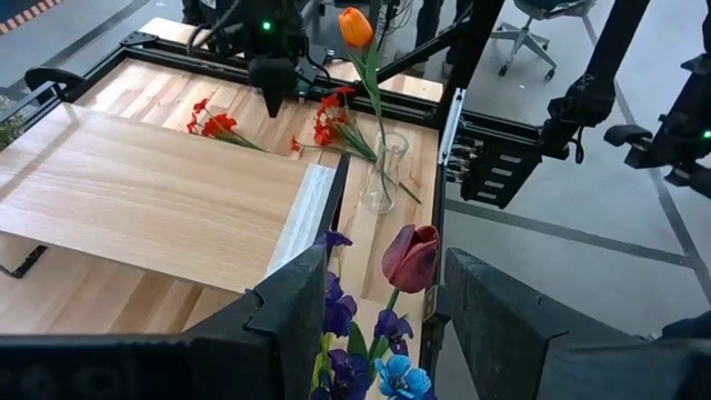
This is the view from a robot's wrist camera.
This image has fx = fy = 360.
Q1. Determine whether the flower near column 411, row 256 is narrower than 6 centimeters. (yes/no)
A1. yes

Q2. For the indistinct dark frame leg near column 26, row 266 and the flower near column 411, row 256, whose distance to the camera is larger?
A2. indistinct dark frame leg

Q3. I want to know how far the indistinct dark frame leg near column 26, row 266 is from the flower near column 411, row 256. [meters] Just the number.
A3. 0.561

